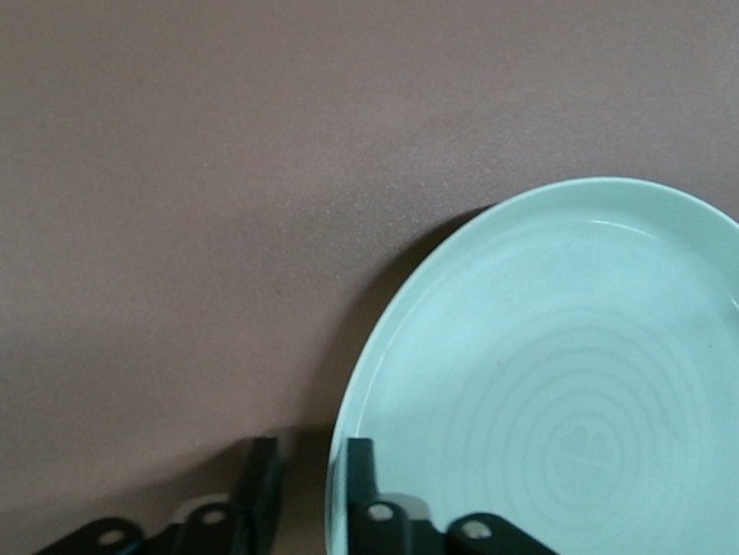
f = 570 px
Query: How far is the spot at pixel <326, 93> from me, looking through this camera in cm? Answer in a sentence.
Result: By my estimate, the spot at pixel <326, 93> is 16.9 cm from the camera.
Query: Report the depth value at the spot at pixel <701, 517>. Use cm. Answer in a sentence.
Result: The spot at pixel <701, 517> appears at a camera distance of 20.1 cm.
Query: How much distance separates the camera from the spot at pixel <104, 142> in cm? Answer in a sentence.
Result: The z-distance from the camera to the spot at pixel <104, 142> is 15.0 cm.
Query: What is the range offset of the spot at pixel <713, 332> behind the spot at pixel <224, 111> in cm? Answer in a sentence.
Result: In this image, the spot at pixel <713, 332> is behind the spot at pixel <224, 111> by roughly 3.9 cm.
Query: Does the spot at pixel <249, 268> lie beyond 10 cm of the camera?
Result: yes
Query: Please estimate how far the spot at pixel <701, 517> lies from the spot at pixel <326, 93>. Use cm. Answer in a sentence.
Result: The segment joining the spot at pixel <701, 517> and the spot at pixel <326, 93> has a length of 19.2 cm.
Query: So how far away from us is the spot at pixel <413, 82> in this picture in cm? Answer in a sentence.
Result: From where the picture was taken, the spot at pixel <413, 82> is about 17.8 cm away.
